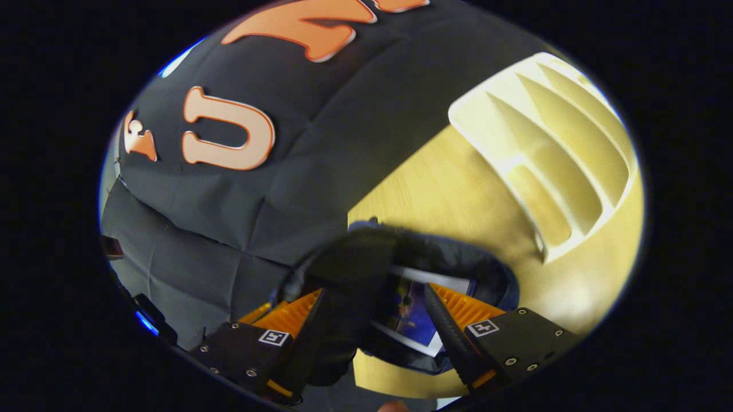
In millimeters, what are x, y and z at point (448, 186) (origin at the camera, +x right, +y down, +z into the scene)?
(186, -62, 390)

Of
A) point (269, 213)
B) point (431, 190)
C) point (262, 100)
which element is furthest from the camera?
point (269, 213)

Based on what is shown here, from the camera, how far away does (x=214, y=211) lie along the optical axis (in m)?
0.488

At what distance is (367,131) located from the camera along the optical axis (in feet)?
1.328

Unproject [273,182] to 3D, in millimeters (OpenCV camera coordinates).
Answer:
(-281, -96, 492)

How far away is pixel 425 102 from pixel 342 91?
0.643 feet

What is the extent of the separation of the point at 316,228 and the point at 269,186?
26.8 cm

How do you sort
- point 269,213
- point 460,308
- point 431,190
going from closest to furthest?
1. point 460,308
2. point 431,190
3. point 269,213

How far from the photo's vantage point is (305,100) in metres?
0.297

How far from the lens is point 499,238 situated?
0.254 meters

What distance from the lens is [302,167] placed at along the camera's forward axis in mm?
470

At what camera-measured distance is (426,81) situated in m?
0.289

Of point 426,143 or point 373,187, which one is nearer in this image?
point 426,143

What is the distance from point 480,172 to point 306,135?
0.403 metres

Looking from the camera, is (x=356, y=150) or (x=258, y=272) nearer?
(x=356, y=150)

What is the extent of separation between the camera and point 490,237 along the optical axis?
0.269 metres

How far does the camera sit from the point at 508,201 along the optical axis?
0.259 m

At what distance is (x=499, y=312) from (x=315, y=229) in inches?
26.82

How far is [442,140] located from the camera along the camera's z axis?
44.5 centimetres

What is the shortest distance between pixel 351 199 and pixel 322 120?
13.74 inches

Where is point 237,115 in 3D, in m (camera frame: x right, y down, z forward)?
(-0.287, -0.238, 0.274)

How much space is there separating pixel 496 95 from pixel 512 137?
90mm

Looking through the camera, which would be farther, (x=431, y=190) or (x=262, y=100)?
(x=431, y=190)
